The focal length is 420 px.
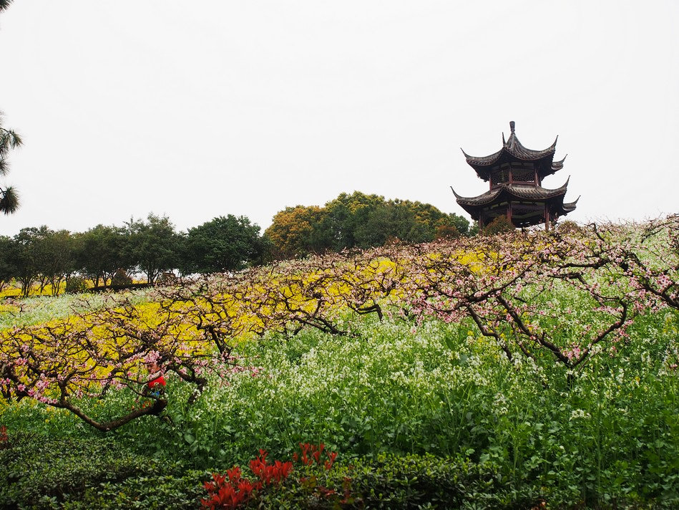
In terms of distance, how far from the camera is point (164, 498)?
3.84 m

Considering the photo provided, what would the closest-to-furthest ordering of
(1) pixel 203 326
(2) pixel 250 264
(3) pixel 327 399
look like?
(3) pixel 327 399 → (1) pixel 203 326 → (2) pixel 250 264

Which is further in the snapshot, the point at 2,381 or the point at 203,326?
the point at 203,326

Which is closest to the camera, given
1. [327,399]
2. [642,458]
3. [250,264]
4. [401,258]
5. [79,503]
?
[79,503]

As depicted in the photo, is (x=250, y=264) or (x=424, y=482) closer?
(x=424, y=482)

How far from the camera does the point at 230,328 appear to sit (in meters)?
9.24

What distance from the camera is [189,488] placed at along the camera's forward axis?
407 centimetres

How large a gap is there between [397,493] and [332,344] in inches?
242

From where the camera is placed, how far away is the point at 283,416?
574 cm

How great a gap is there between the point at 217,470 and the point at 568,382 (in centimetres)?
514

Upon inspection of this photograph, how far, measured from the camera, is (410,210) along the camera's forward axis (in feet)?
188

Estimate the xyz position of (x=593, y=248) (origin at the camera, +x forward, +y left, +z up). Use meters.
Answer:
(8.75, -5.32, 0.14)

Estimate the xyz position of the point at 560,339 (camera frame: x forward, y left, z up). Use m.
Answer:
(8.07, -4.27, -1.62)

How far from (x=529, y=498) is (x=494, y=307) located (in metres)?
6.69

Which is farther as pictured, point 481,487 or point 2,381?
point 2,381

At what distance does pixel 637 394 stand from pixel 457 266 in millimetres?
4487

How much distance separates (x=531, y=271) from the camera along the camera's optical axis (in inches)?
363

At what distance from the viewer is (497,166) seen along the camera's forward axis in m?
37.0

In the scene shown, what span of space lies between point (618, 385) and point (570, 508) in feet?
8.25

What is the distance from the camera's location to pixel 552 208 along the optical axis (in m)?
35.4

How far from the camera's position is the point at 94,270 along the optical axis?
54.5 m

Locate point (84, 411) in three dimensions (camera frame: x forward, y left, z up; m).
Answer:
(7.91, 4.83, -2.96)

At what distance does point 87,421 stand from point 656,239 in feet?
61.4
